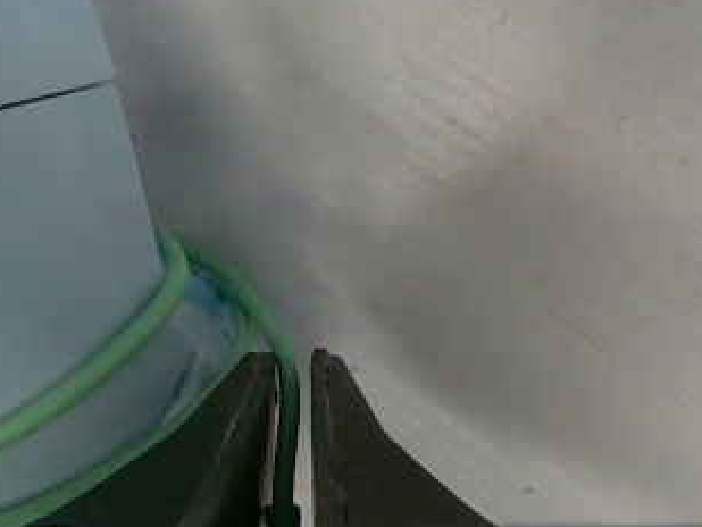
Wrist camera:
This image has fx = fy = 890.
Operator: Find the real distance, not the image one, between pixel 641,421 and pixel 619,264.
Robot: 3.0 cm or so.
Operator: Guess how far pixel 619,264 is from the lens.
Robot: The depth is 15.1 cm.
Operator: What's the camera's distance to pixel 360,464?
Robot: Somewhere near 9.5 cm.
Operator: Who's farther from the camera here, pixel 378,214 or pixel 666,91?
Robot: That's pixel 378,214.
Operator: Quick one: pixel 55,294 or pixel 446,291, which is farther out from the camera?
Robot: Pixel 446,291 sits farther back.
Operator: how far away is pixel 641,421 from the camera in this shot
Robot: Maybe 15.9 cm.
Operator: How far is pixel 360,464 to pixel 55,294?
Robot: Roughly 5.2 cm.
